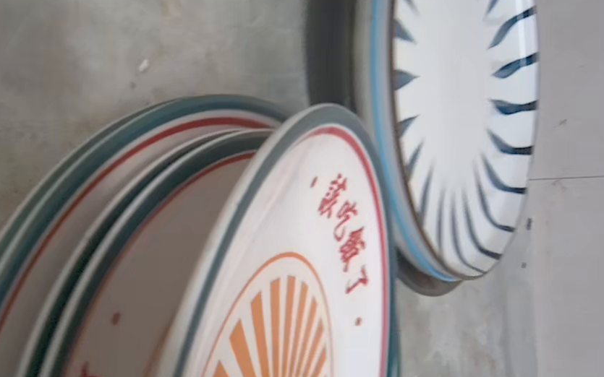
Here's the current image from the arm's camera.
(1) Estimate the depth separation of pixel (449, 347) relative to pixel (146, 27). Use inches.
Solution: The range offset of pixel (449, 347) beyond pixel (146, 27) is 8.3 in.
(2) What's the distance from my viewpoint to pixel (594, 115), in inches?
Solution: Relative to the camera, pixel (594, 115) sits at a depth of 23.1 in.
(3) Order pixel (64, 95) and pixel (564, 339) by distance to the camera: which is closest?
Solution: Between pixel (564, 339) and pixel (64, 95), the nearer to the camera turns out to be pixel (64, 95).
(4) How far does pixel (77, 39) lie from the point of view of this shot, in inches?
Solution: The depth of pixel (77, 39) is 5.2 in.
(5) How far would I have to move to get from pixel (64, 95) to pixel (146, 27) in a straight line, in inches?
Solution: As the crow flies, pixel (64, 95) to pixel (146, 27) is 1.5 in.
(6) So how far away from us is pixel (437, 111) in this picture, in inches?
Solution: Pixel (437, 111) has a depth from the camera of 11.5 in.
